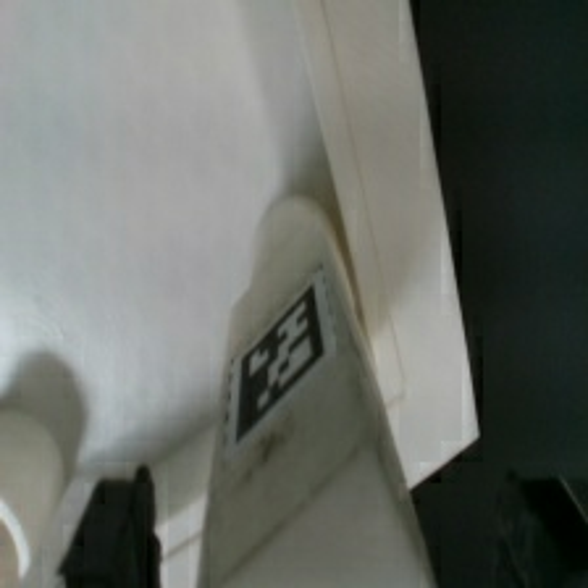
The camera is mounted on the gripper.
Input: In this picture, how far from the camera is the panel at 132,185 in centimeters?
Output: 14
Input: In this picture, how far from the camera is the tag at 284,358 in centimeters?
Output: 9
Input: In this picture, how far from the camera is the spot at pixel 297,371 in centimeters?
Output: 8
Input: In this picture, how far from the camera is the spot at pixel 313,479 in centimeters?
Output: 6
